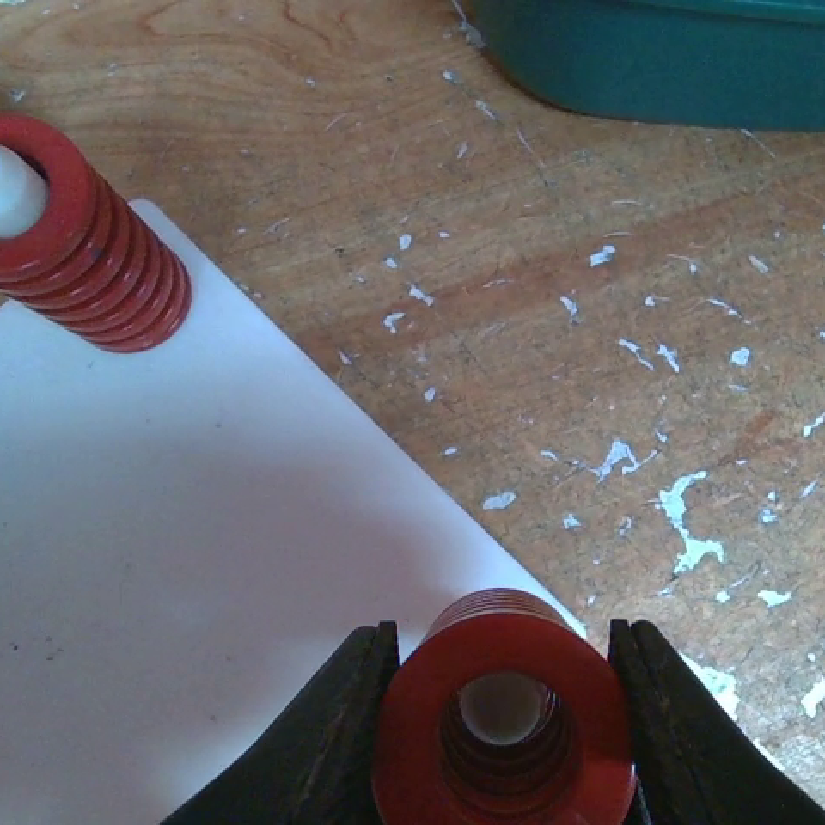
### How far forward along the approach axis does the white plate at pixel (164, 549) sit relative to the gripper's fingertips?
Roughly 0.055 meters.

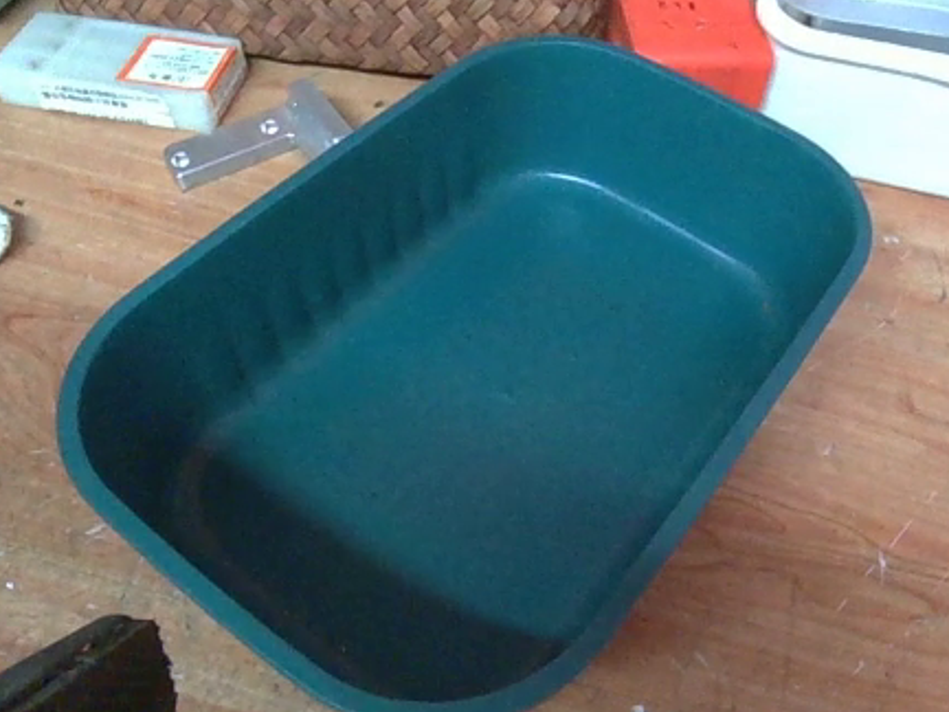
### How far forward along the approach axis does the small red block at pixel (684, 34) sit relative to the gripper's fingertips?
Roughly 0.303 meters.

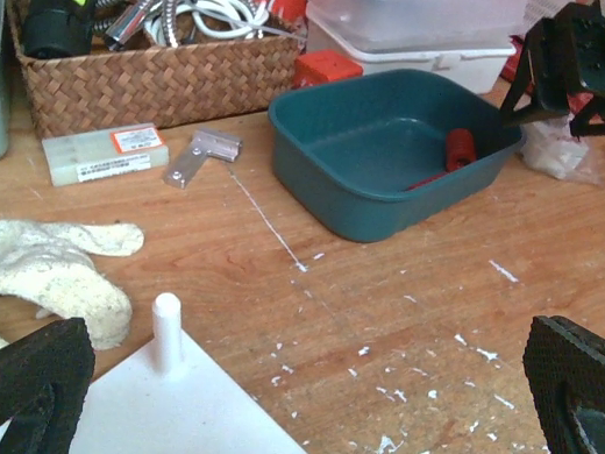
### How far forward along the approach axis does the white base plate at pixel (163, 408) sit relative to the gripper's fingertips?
Roughly 0.091 meters.

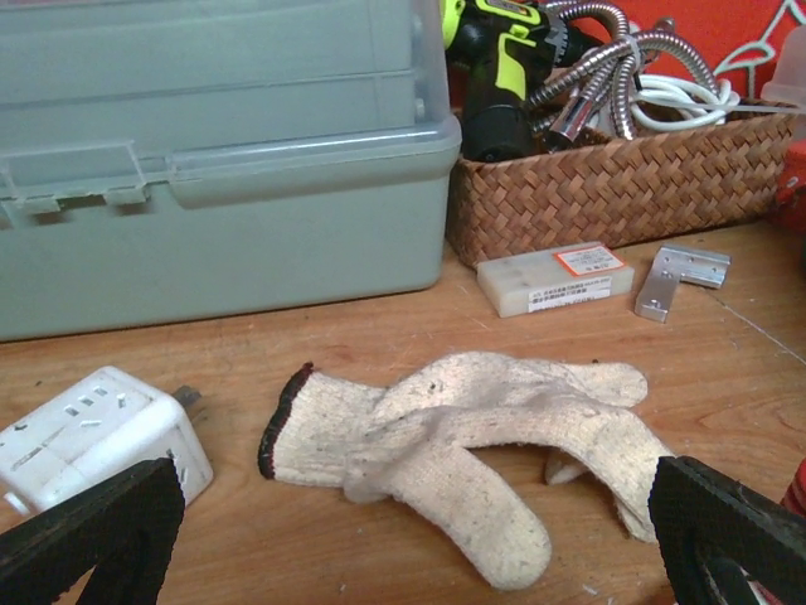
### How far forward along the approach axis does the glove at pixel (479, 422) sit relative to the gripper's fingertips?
Roughly 0.091 meters.

